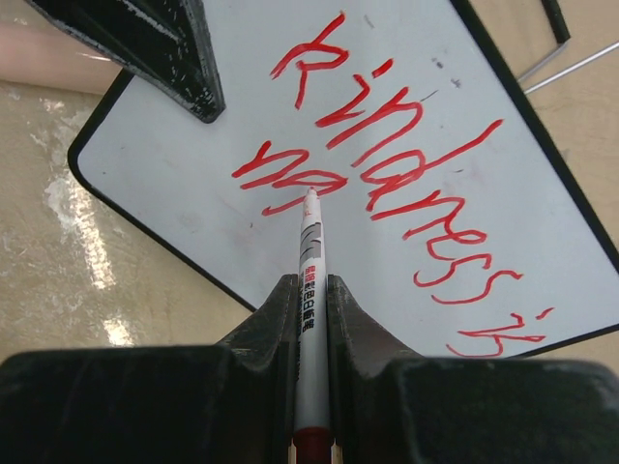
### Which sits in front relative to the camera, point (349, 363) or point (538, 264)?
Point (349, 363).

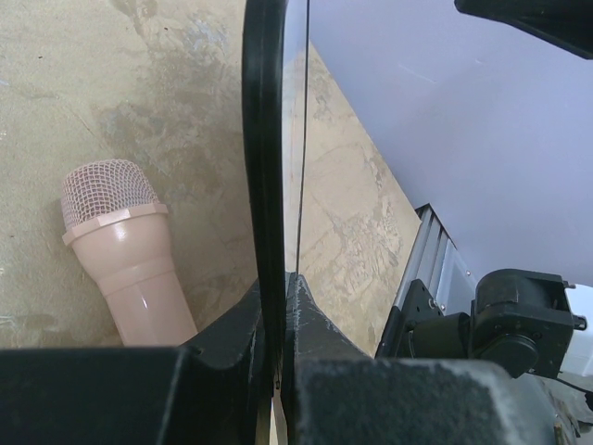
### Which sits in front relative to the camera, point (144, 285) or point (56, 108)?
Point (144, 285).

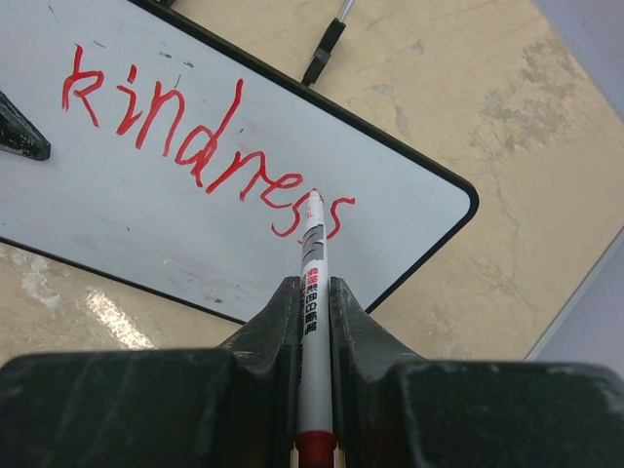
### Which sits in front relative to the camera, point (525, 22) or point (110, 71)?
Point (110, 71).

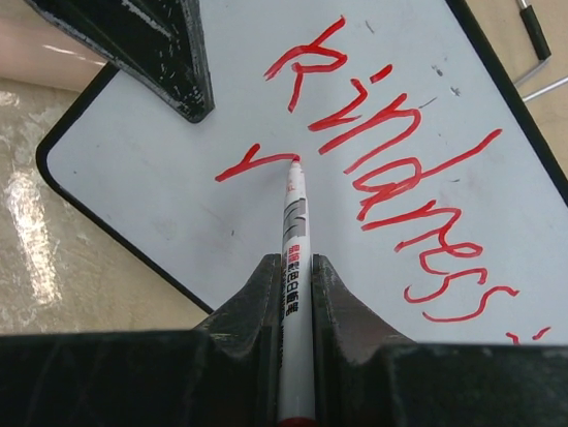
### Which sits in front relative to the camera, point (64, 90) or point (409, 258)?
Point (409, 258).

